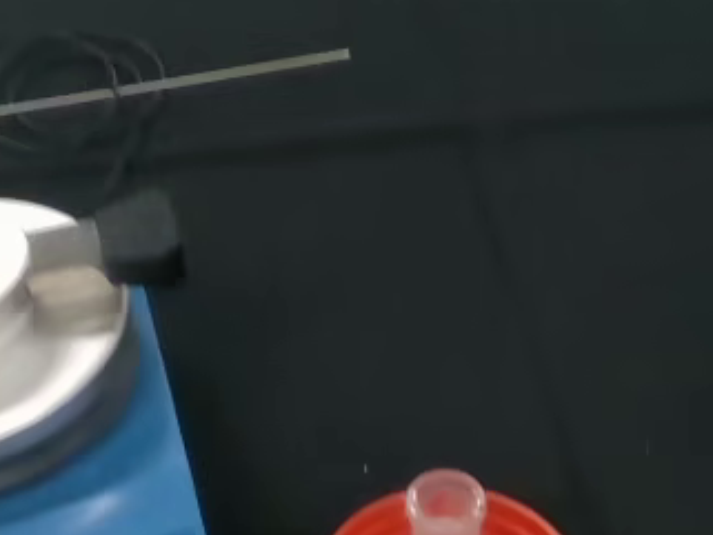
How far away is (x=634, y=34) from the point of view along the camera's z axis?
2.690 ft

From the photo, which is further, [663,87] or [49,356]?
[663,87]

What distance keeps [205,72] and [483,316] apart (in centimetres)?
25.6

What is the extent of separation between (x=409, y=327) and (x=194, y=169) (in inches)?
6.55

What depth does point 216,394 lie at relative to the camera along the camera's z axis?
0.606 meters

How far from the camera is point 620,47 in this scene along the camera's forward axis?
2.657ft

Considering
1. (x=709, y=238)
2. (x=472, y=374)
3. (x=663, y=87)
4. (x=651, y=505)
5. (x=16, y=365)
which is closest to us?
(x=16, y=365)

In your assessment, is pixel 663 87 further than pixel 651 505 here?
Yes

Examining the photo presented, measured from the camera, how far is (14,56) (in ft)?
2.669

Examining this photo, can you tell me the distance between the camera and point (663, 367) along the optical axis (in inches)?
24.28

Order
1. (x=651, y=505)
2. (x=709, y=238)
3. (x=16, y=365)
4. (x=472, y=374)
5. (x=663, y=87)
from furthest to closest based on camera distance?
(x=663, y=87)
(x=709, y=238)
(x=472, y=374)
(x=651, y=505)
(x=16, y=365)

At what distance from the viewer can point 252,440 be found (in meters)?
0.586

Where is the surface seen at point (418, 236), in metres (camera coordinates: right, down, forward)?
(0.031, -0.016, 0.686)

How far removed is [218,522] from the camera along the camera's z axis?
55.3 centimetres

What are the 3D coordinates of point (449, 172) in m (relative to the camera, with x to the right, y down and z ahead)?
(0.050, -0.051, 0.724)

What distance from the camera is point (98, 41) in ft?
2.706

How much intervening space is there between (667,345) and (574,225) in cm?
9.1

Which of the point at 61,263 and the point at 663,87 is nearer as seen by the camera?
the point at 61,263

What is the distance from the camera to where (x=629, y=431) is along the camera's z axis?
0.588 m

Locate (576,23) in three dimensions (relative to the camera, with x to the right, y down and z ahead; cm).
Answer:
(13.3, -14.9, 83.1)

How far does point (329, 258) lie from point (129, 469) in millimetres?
205

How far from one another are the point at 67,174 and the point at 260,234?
0.118 m

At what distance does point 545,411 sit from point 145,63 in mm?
348
